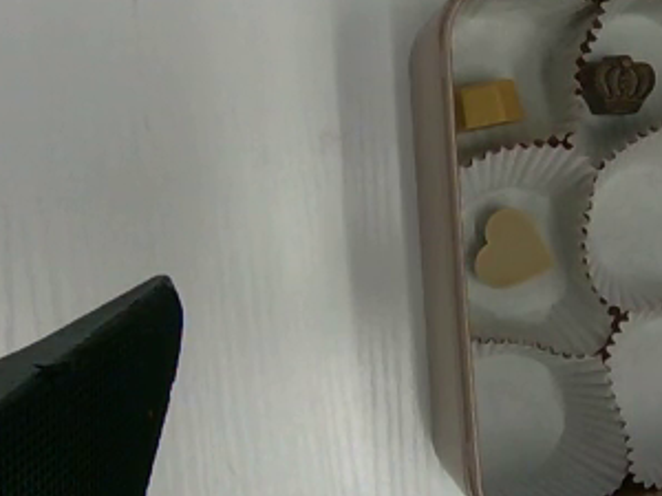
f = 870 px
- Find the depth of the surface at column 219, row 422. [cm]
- Depth: 32.2 centimetres.
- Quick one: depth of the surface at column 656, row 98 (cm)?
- Roughly 31.9 centimetres from the viewpoint.
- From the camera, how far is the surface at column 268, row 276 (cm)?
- I'd say 32.1 centimetres.
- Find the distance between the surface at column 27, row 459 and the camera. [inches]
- Depth: 4.1 inches.
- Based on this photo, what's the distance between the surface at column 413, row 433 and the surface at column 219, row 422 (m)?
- Just about 0.071 metres.
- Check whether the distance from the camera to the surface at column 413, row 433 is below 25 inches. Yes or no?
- yes
